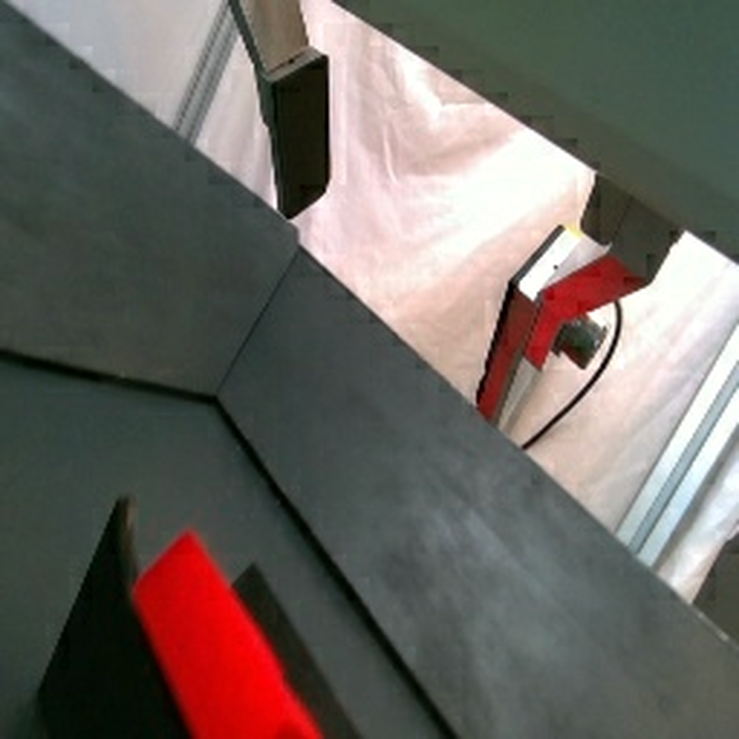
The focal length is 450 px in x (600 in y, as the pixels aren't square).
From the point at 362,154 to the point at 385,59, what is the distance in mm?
126

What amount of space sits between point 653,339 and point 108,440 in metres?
0.533

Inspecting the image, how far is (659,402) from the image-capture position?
0.474 metres

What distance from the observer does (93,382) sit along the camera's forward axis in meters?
0.372

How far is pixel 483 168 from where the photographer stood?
2.132ft

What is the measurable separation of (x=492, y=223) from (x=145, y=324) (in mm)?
445

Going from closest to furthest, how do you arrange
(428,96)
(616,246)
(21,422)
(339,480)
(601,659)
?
(616,246) < (21,422) < (601,659) < (339,480) < (428,96)

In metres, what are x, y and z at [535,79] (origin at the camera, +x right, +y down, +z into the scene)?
(0.026, -0.033, 0.068)

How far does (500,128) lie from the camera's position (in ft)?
2.125

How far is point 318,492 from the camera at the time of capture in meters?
0.414

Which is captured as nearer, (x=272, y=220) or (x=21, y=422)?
(x=21, y=422)

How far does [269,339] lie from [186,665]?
15.44 inches

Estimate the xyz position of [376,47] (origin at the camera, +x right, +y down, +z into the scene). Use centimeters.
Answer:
(2.7, -40.6, 74.7)

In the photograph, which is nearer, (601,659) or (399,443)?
(601,659)

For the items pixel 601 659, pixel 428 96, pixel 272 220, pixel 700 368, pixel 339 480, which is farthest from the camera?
pixel 428 96

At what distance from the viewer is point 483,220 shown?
0.625 meters

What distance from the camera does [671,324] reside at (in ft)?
1.582

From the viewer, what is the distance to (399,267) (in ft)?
2.134

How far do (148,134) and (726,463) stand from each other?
600 mm

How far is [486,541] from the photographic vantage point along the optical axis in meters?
0.392

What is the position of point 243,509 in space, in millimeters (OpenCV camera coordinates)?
(-97, 85, 375)

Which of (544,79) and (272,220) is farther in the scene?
(272,220)

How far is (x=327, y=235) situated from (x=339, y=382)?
283mm
